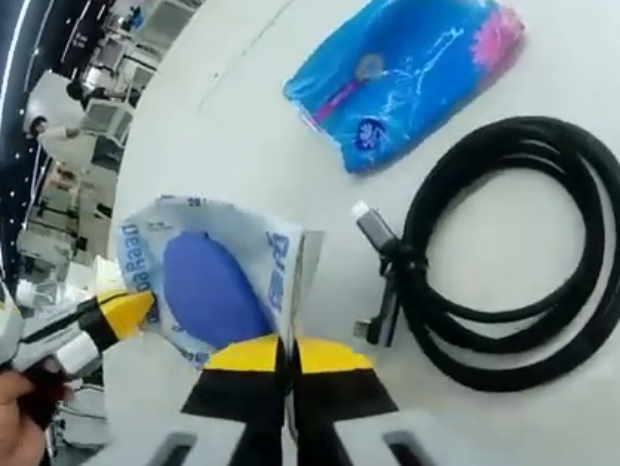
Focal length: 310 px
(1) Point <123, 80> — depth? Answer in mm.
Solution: 2713 mm
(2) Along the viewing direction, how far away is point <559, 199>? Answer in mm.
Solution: 94 mm
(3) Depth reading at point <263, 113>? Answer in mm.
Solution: 262 mm
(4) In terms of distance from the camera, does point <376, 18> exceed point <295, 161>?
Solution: no
